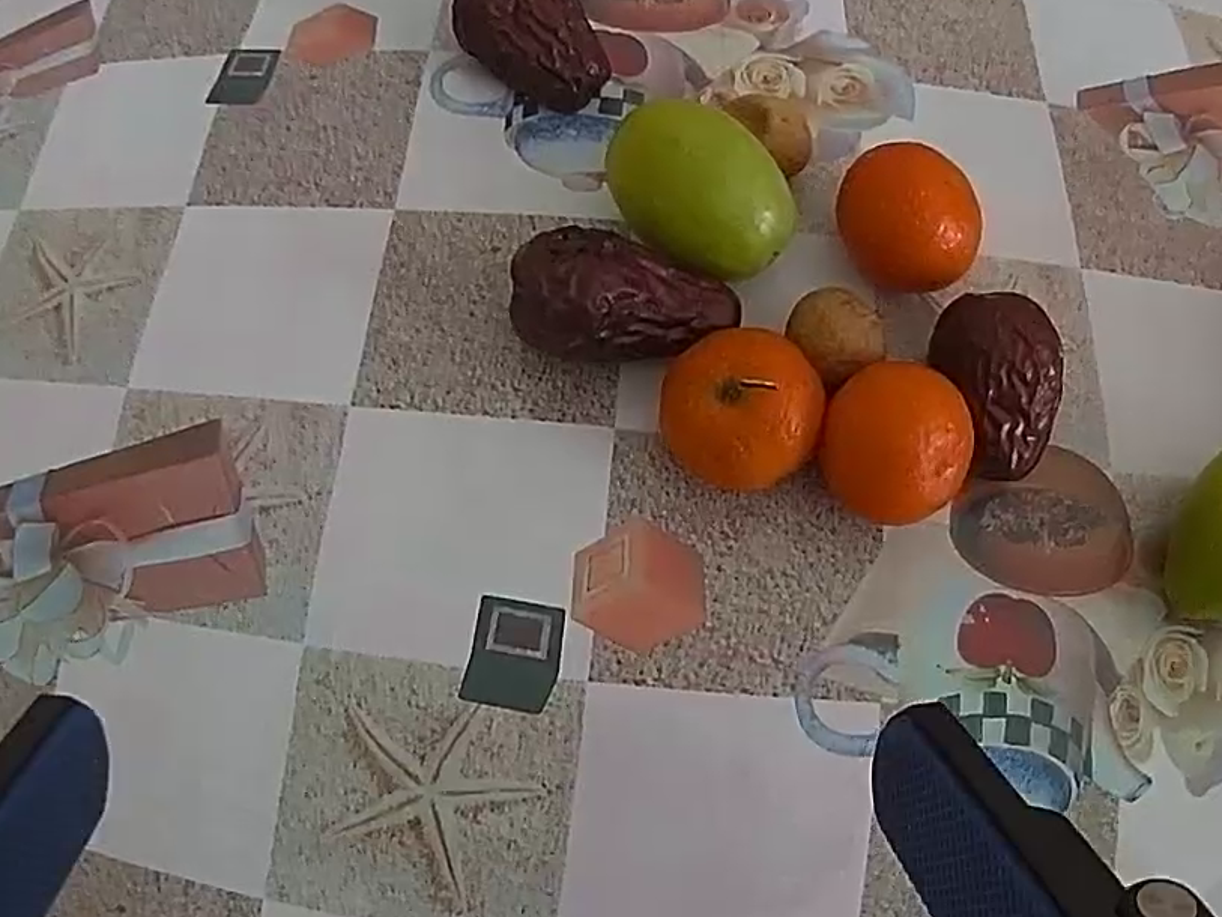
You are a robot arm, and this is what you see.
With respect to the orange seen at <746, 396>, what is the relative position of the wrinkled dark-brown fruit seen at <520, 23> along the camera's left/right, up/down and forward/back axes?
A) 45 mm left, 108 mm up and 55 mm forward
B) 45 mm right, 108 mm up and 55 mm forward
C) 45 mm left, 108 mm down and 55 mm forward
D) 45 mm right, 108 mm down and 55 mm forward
A
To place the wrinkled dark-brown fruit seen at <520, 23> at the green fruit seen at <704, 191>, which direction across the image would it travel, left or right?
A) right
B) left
A
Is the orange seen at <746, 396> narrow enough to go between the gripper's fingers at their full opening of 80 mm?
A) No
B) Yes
B
